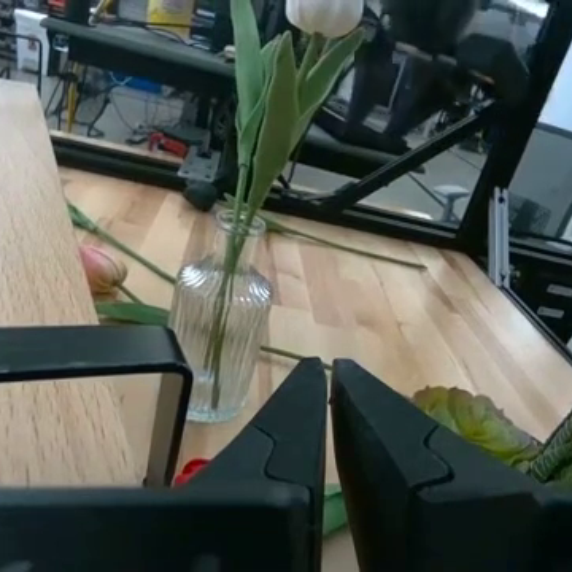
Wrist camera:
(1) Where along the depth axis is the vase, counting from the camera, in cm?
Solution: 32.2 cm
(2) Does reaching the vase mean moving the hand left or right?
Solution: left
